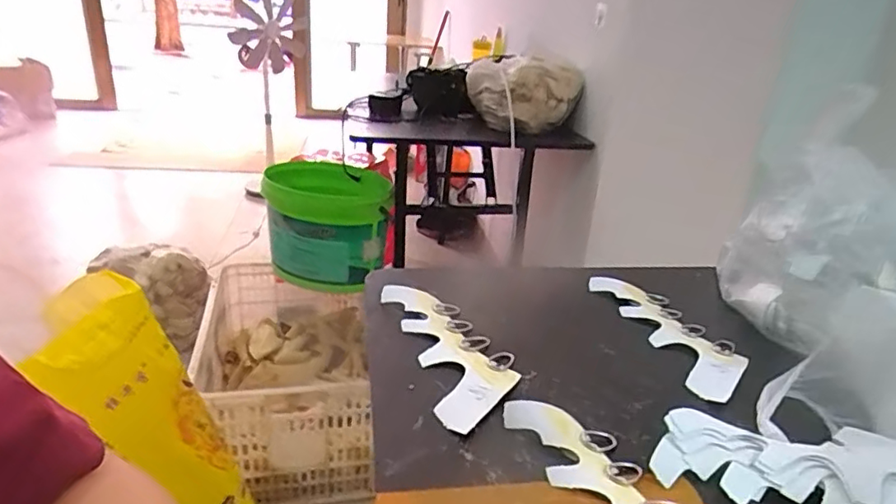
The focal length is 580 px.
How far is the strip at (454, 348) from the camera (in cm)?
54.6
